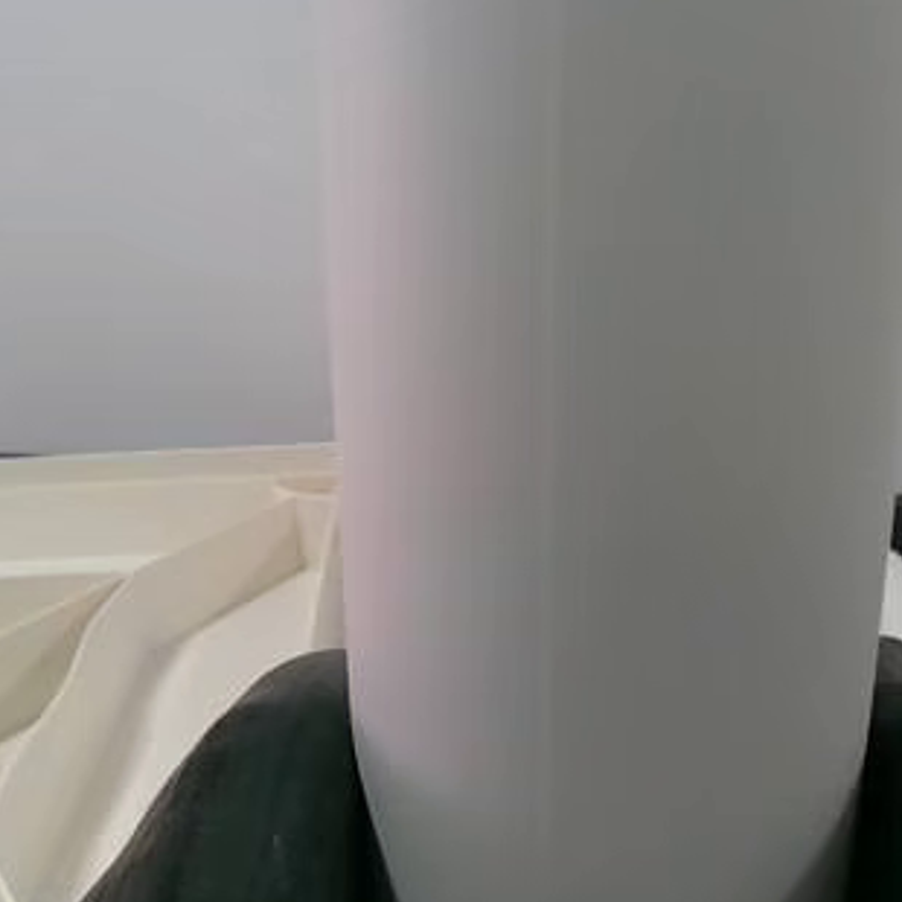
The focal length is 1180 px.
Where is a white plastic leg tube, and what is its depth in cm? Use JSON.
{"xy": [635, 123], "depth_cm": 5.7}
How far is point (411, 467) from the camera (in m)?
0.065
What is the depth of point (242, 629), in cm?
41.0
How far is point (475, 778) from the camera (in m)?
0.066
